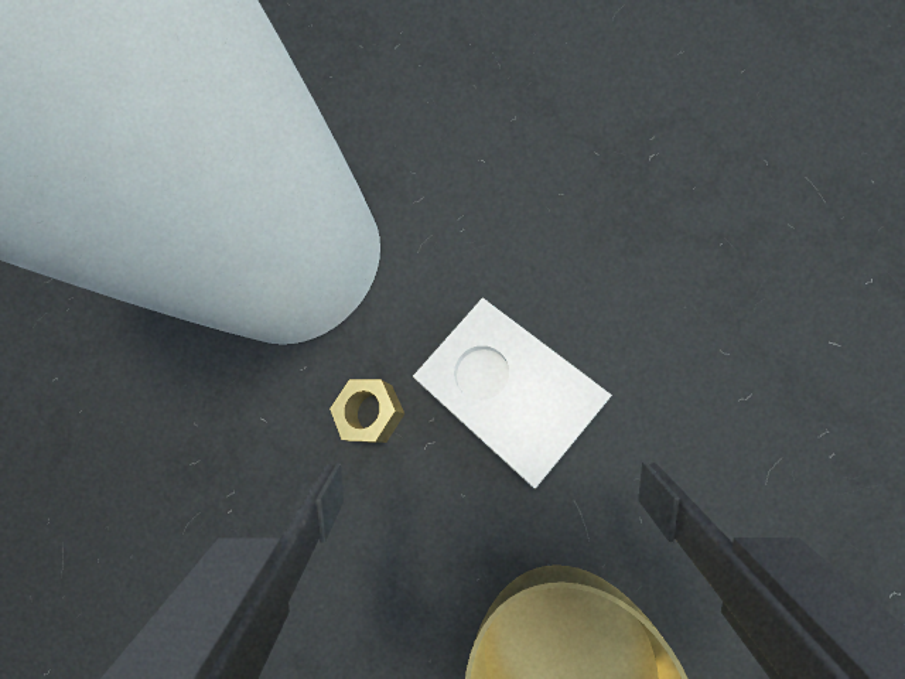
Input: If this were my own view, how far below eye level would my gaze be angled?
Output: approx. 70 degrees
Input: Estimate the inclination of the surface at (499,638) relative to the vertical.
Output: approx. 90 degrees
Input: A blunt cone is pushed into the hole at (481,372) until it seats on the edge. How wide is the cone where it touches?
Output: approx. 27 mm
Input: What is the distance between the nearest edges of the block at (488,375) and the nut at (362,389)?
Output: approx. 18 mm
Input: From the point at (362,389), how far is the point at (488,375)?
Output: approx. 69 mm
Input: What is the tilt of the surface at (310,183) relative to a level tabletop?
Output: approx. 87 degrees
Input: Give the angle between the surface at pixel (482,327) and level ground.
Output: approx. 0 degrees
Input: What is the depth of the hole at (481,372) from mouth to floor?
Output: approx. 8 mm
